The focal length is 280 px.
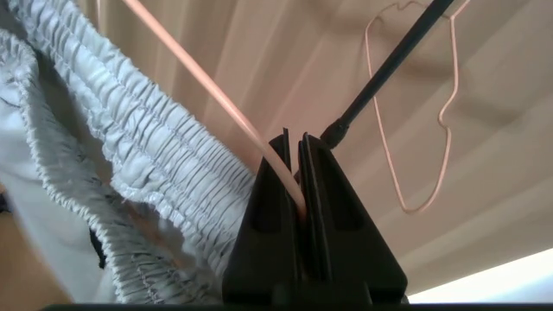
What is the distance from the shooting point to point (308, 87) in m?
0.64

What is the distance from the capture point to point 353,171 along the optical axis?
32.16 inches

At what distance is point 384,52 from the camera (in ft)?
1.82

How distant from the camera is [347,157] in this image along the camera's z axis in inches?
30.80

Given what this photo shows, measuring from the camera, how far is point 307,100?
2.174 feet
